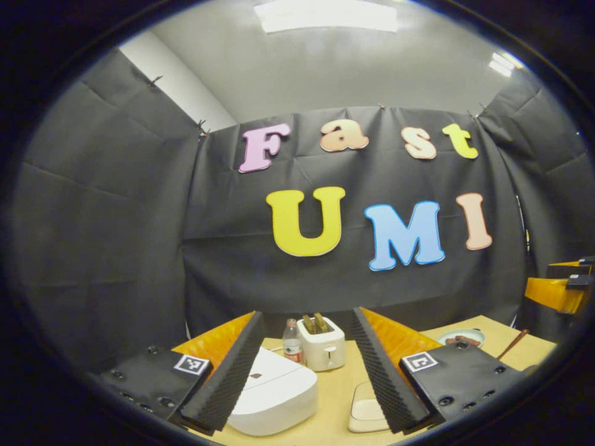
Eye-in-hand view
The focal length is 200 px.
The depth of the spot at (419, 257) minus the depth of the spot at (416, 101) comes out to -103.1 cm.
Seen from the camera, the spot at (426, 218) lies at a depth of 72.1 cm.
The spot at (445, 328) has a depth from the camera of 56.4 cm.
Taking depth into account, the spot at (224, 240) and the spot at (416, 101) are 278.5 cm apart.
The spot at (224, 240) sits 91.9 cm from the camera.
